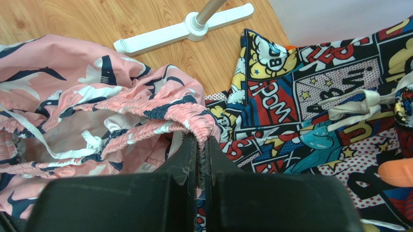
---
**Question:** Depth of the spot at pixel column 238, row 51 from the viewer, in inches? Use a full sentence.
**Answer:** The spot at pixel column 238, row 51 has a depth from the camera of 21 inches.

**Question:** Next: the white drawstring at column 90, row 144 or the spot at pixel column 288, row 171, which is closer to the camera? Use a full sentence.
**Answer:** Of the white drawstring at column 90, row 144 and the spot at pixel column 288, row 171, nearest the camera position is the white drawstring at column 90, row 144.

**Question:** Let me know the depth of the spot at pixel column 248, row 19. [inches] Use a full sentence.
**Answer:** Measured from the camera, the spot at pixel column 248, row 19 is 22 inches away.

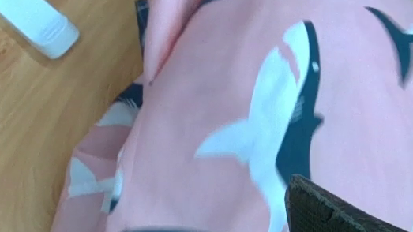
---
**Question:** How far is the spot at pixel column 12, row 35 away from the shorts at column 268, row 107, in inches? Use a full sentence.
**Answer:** In the real scene, the spot at pixel column 12, row 35 and the shorts at column 268, row 107 are separated by 9 inches, point to point.

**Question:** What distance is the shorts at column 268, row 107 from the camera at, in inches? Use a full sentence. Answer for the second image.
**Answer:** Along the camera's viewing axis, the shorts at column 268, row 107 are 10 inches out.

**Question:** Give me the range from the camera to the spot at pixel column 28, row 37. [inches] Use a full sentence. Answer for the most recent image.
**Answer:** The camera is separated from the spot at pixel column 28, row 37 by 14 inches.

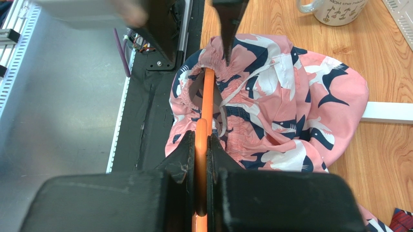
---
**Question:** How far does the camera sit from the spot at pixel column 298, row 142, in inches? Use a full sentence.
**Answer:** The camera sees the spot at pixel column 298, row 142 at a depth of 12 inches.

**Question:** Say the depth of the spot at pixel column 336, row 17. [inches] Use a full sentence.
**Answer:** The distance from the camera to the spot at pixel column 336, row 17 is 15 inches.

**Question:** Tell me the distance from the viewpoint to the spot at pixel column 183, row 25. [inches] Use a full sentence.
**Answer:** Judging by eye, the spot at pixel column 183, row 25 is 19 inches from the camera.

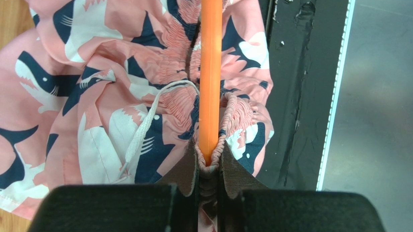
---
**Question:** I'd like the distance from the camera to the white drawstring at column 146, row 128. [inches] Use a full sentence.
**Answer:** The white drawstring at column 146, row 128 lies at roughly 7 inches from the camera.

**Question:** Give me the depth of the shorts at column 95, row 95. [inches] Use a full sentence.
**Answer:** The shorts at column 95, row 95 are at a depth of 7 inches.

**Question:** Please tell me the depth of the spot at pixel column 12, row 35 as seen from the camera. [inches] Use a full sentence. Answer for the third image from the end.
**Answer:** Seen from the camera, the spot at pixel column 12, row 35 lies at a depth of 15 inches.

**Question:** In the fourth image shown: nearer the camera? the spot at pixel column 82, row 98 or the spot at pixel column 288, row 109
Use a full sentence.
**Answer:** Weighing the spot at pixel column 82, row 98 against the spot at pixel column 288, row 109 for camera distance, the nearer is the spot at pixel column 82, row 98.

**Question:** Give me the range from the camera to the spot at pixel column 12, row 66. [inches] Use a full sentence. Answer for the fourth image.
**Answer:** Along the camera's viewing axis, the spot at pixel column 12, row 66 is 8 inches out.

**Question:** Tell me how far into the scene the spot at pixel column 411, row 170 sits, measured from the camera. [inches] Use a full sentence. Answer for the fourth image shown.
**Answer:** The camera's distance to the spot at pixel column 411, row 170 comes out to 15 inches.

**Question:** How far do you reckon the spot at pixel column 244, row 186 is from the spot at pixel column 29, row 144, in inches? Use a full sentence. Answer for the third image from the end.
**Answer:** A string stretched from the spot at pixel column 244, row 186 to the spot at pixel column 29, row 144 would measure 8 inches.

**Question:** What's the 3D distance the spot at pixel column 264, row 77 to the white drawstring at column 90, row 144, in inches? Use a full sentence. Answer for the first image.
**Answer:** The distance from the spot at pixel column 264, row 77 to the white drawstring at column 90, row 144 is 17 inches.

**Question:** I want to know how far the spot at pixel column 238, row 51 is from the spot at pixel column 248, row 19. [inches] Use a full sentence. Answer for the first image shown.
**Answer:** The vector from the spot at pixel column 238, row 51 to the spot at pixel column 248, row 19 has a length of 4 inches.

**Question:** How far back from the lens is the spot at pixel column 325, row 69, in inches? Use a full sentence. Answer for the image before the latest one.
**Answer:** Looking through the camera, the spot at pixel column 325, row 69 is about 15 inches away.

